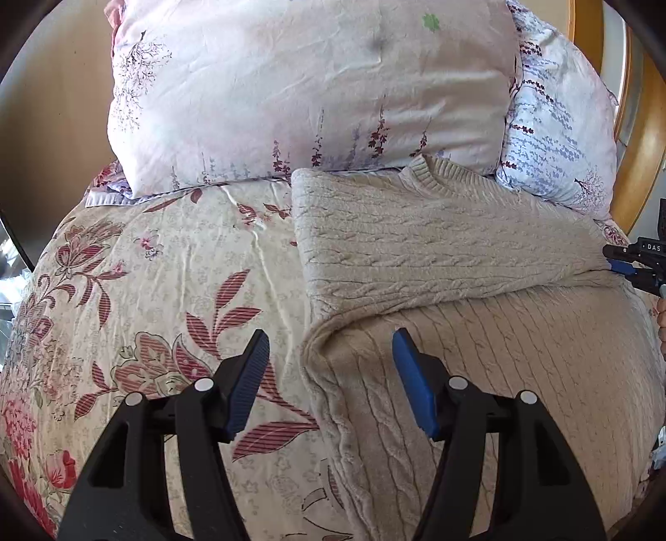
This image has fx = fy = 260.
The camera depth at pixel x=289, y=144 is 217 mm.
Pixel x=308, y=62 has a depth from the camera of 162 mm.
From the viewpoint of this photo, pixel x=143, y=321 is 142 mm away.
The Euclidean distance from pixel x=143, y=321 to pixel x=243, y=313 measures 78 mm.
The estimated depth of pixel x=243, y=313 from the camera is 154 mm.
The depth of pixel x=180, y=360 is 128 mm.
The estimated depth of pixel x=172, y=371 from the camera is 123 mm.
